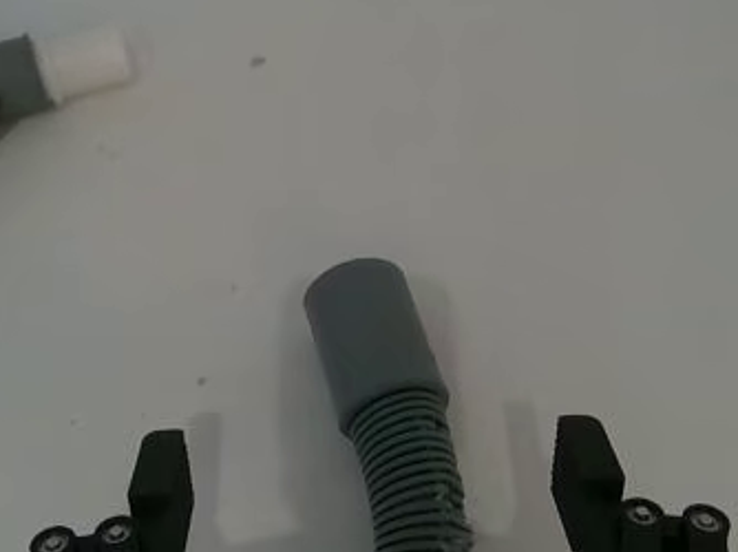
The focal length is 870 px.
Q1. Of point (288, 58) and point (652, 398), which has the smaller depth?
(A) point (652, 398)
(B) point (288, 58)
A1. A

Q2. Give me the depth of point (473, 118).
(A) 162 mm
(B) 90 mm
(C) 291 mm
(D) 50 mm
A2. C

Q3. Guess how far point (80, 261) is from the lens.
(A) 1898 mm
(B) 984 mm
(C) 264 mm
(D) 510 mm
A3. C

